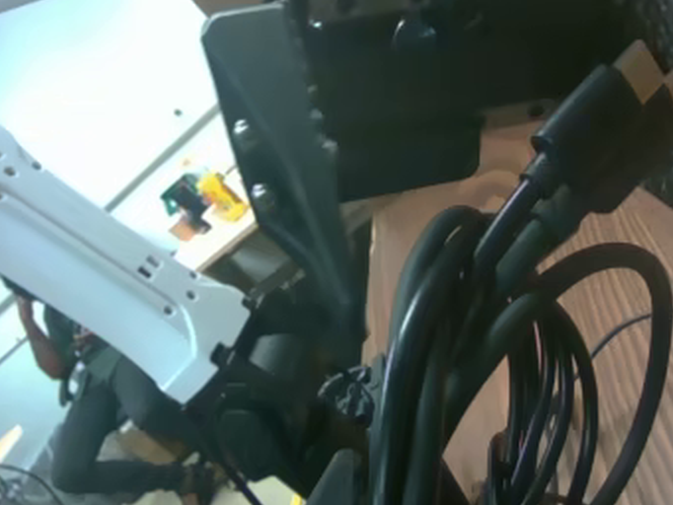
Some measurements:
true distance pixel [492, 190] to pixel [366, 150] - 54.7 cm
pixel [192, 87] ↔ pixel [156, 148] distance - 29.2 cm
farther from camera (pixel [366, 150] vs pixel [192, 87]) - Pixel [192, 87]
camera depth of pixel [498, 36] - 16.9 cm
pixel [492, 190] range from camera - 70.9 cm
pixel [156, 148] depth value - 268.0 cm
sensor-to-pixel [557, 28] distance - 16.8 cm
